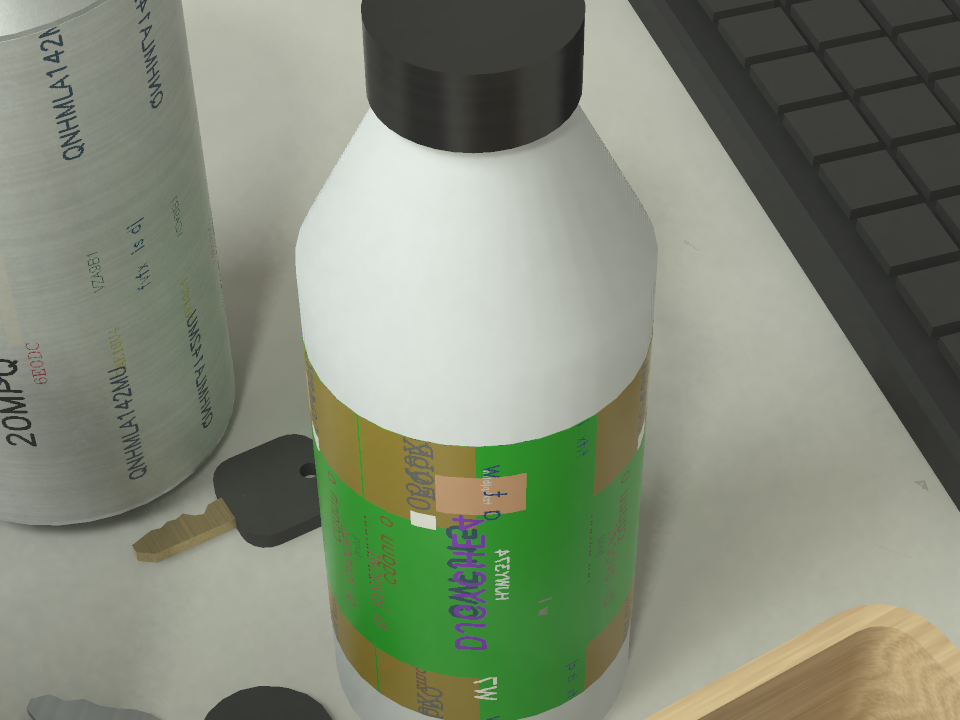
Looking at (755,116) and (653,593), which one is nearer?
(653,593)

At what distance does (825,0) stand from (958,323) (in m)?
0.112

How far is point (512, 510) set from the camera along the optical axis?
0.973ft

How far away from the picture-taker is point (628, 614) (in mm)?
344

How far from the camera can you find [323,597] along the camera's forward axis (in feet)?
1.226

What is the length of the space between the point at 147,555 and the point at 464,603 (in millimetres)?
90

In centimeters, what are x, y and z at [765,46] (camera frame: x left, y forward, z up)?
(-6.7, 46.6, 7.4)

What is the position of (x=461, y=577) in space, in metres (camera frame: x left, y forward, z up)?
(0.003, 0.308, -0.034)

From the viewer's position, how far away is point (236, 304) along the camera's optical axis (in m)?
0.430

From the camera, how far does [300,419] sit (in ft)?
1.332

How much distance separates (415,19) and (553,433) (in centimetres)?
6.4

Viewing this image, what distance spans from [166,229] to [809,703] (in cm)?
14.1

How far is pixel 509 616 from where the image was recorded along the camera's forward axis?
315mm

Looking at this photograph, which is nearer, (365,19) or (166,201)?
(365,19)

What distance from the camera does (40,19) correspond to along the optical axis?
303 millimetres

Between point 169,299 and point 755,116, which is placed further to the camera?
point 755,116

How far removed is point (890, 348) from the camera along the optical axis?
40.1 centimetres
